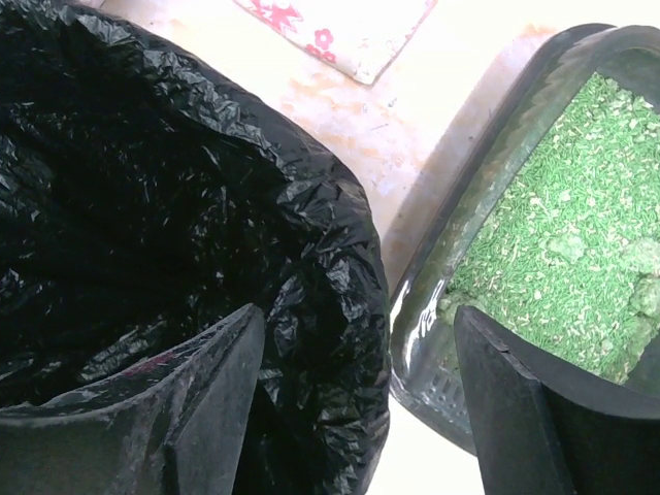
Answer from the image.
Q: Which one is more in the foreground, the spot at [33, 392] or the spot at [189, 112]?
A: the spot at [189, 112]
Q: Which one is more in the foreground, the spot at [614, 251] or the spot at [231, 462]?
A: the spot at [231, 462]
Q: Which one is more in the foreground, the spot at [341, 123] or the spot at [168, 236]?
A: the spot at [168, 236]
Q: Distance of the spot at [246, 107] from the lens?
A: roughly 137 mm
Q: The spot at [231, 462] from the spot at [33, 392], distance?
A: roughly 224 mm
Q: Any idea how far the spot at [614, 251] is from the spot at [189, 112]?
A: roughly 387 mm
